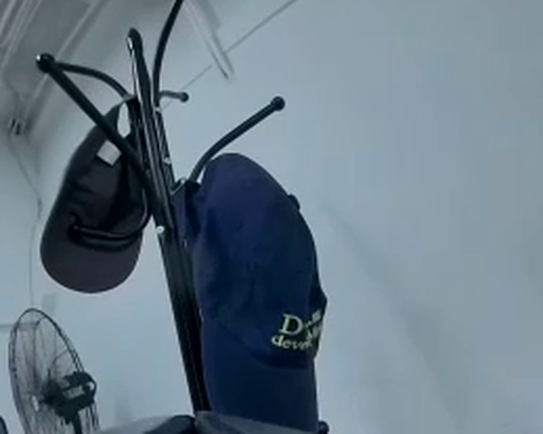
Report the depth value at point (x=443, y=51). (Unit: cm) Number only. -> 83.6
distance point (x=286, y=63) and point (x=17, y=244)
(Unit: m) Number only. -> 2.269
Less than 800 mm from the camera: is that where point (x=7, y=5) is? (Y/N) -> N.
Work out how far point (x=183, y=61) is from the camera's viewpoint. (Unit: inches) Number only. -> 54.7
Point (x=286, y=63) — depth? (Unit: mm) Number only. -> 1091
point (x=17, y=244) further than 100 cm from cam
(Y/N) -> Y.
